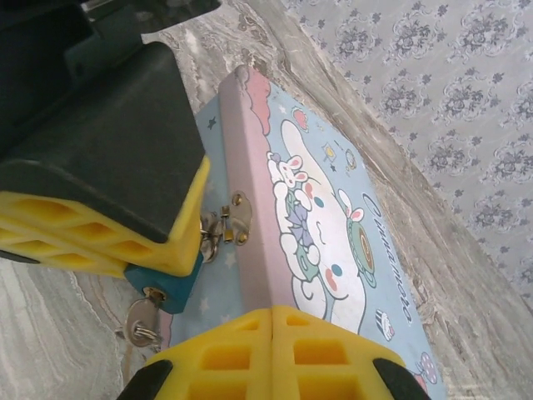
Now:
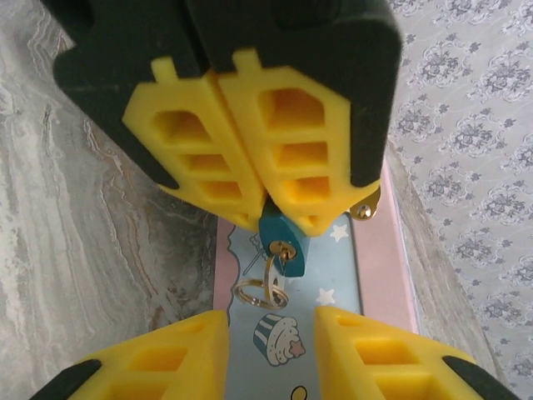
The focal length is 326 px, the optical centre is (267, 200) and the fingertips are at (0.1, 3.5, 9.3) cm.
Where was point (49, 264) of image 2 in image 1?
[10, 323]
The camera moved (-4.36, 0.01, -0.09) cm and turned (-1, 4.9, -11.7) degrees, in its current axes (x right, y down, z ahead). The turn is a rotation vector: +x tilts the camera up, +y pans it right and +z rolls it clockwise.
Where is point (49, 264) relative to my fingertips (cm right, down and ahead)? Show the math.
In image 1: (10, 323)
Lens distortion: small
Corrected for the turn = (10, 323) rotated by (1, -4.9, 11.7) degrees = (-58, 265)
Parallax in x = -58 - 49 = -107 px
Pixels from centre = -58 - 267 = -325 px
Depth = (focal length × move right - pixels from centre × move ahead) / parallax = (326 × (-4.36) - (-325) × (-0.09)) / (-107) = (-1421.36 - 29.25) / (-107) = -1450.61 / (-107) = 13.6 cm
Right of the camera = (x - centre x) × depth / focal length = (49 - 267) × 13.6 / 326 = -9.1 cm
Down from the camera = (y - centre y) × depth / focal length = (264 - 200) × 13.6 / 326 = 2.7 cm
From the fingertips = (right, down, depth) - fingertips = (-9.1, 2.7, 13.6) - (0.1, 3.5, 9.3) = (-9.2, -0.8, 4.3) cm
Would the fingertips close on that exact spot? no
